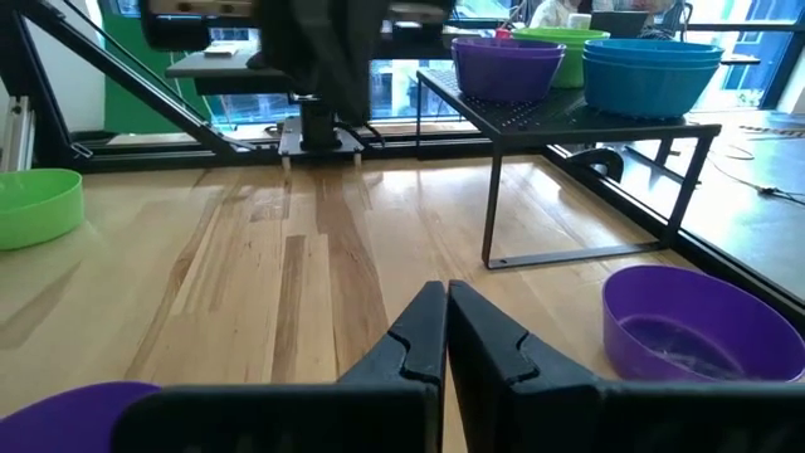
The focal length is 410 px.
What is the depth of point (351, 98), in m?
0.213
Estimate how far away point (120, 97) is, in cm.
278.2
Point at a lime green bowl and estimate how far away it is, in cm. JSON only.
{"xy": [27, 218], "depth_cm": 40.1}
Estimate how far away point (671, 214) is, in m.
0.463
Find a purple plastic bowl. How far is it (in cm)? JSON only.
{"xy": [692, 331], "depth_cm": 32.1}
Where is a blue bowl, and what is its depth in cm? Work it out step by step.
Pixel: (638, 92)
Edge pixels: (646, 117), (650, 67)
Apparent span = √((650 - 646)² + (117 - 67)²) = 50 px
True span ≈ 4.4 cm
Depth = focal length × true span / apparent span = 410 × 4.4 / 50 = 36.1 cm
